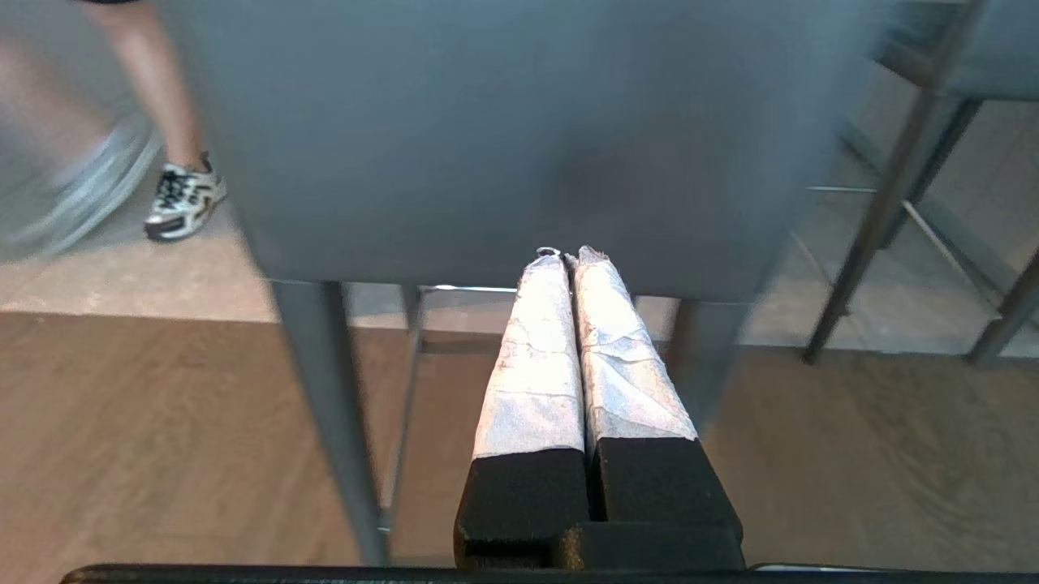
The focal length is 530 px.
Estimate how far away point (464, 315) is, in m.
1.12
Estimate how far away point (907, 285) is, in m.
1.24
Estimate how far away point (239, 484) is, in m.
0.83
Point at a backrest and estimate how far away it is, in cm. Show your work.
Position in the image: (449, 132)
Edge pixels: (215, 150), (826, 150)
Apparent size = 826 - 215 = 611 px
True size: about 35.2 cm
Distance = focal length * true size / apparent size = 530 * 35.2 / 611 = 30.5 cm
